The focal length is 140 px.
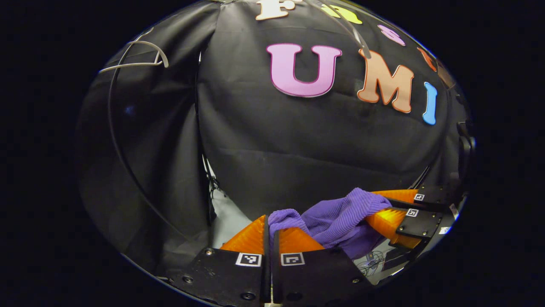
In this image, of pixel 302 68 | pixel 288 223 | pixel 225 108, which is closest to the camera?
pixel 288 223

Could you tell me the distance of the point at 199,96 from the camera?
0.556 meters

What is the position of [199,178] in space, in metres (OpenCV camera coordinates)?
(-0.383, 0.137, 0.647)

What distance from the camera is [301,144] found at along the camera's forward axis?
1.906ft

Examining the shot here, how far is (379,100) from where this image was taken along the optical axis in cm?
39.8

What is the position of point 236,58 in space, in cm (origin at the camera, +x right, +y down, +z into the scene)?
(-16.0, -50.0, 44.8)

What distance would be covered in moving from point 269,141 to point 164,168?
0.484m

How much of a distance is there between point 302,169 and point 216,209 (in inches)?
27.76

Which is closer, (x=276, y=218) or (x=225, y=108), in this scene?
(x=276, y=218)

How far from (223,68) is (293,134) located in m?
0.484

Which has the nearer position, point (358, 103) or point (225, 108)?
point (358, 103)

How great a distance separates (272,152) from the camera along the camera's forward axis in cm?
61.7

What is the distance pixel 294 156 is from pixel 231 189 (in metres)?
0.409

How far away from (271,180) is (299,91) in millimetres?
489

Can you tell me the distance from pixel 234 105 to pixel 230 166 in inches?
13.49

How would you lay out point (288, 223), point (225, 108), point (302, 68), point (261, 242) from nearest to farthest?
point (261, 242)
point (288, 223)
point (302, 68)
point (225, 108)

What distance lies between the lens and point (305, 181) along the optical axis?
2.159 ft

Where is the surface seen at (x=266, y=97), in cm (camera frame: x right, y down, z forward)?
(-2.2, -27.8, 52.3)

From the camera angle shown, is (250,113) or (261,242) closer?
(261,242)

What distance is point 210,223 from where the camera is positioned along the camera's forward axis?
0.771 m

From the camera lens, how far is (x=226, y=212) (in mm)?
871

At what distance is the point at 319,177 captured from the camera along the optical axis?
0.640 m

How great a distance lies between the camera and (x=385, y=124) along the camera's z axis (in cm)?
45.0
